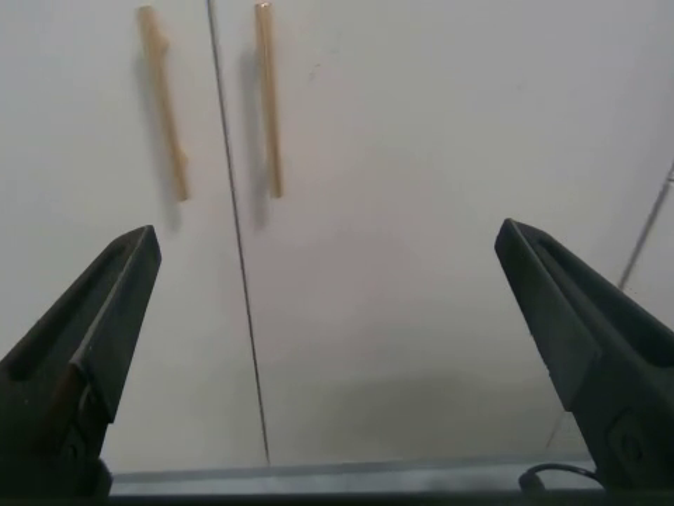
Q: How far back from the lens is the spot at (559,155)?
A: The distance between the lens and the spot at (559,155) is 41.3 cm.
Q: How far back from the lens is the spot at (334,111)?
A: The distance between the lens and the spot at (334,111) is 36.3 cm.
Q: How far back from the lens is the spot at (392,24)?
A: The distance between the lens and the spot at (392,24) is 33.1 cm.
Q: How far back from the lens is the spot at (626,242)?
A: The distance between the lens and the spot at (626,242) is 48.2 cm.
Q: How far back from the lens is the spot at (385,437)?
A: The distance between the lens and the spot at (385,437) is 64.1 cm.
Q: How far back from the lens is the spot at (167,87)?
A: The distance between the lens and the spot at (167,87) is 33.4 cm.
